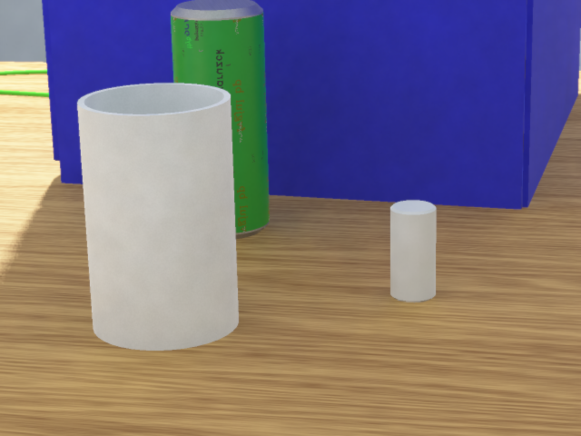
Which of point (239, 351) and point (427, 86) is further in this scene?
point (427, 86)

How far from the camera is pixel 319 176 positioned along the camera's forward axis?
904 mm

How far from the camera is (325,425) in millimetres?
587

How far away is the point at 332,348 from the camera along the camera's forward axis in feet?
2.188

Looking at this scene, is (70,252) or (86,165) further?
(70,252)

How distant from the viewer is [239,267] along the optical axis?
2.563 feet

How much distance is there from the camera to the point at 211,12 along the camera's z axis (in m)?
0.789

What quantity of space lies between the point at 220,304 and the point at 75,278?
125mm

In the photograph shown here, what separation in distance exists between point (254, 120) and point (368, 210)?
10.8cm

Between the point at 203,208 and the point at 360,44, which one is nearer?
the point at 203,208

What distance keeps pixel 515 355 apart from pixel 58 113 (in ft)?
1.341

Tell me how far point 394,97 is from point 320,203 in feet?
0.268

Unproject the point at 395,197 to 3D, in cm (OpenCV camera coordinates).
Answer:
(6.6, -1.3, 89.3)

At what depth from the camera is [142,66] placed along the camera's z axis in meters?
0.916

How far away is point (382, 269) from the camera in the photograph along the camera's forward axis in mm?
773

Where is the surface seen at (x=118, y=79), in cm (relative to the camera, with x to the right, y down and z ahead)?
(-11.2, -9.0, 92.3)

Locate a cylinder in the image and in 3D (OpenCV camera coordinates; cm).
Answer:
(413, 251), at (6.2, 1.7, 71.3)

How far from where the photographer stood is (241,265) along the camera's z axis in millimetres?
784
